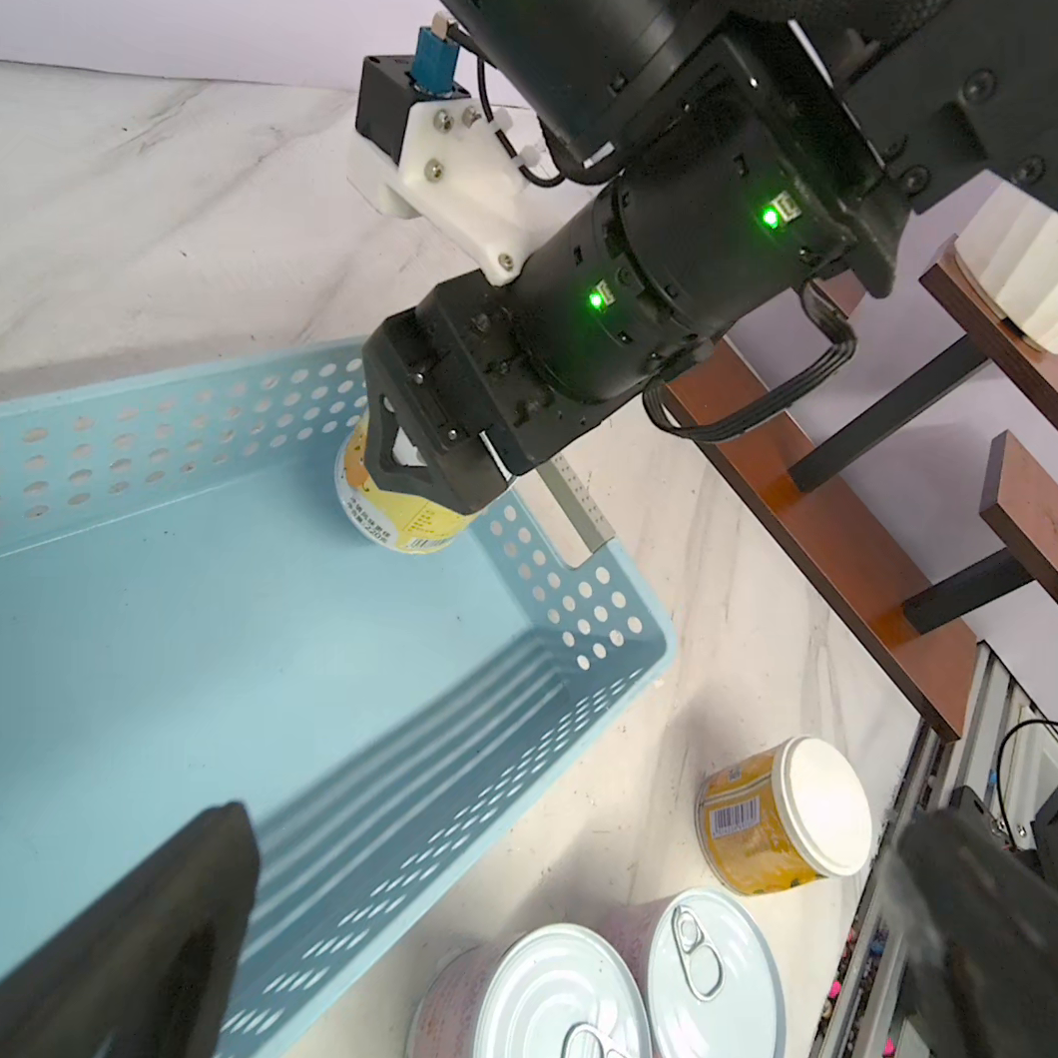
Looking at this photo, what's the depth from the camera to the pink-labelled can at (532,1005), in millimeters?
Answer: ~246mm
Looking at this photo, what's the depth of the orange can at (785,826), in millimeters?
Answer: ~350mm
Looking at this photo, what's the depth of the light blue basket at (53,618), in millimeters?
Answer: ~274mm
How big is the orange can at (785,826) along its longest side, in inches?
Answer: ~3.8in
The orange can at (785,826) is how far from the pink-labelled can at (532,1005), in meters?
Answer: ~0.161m
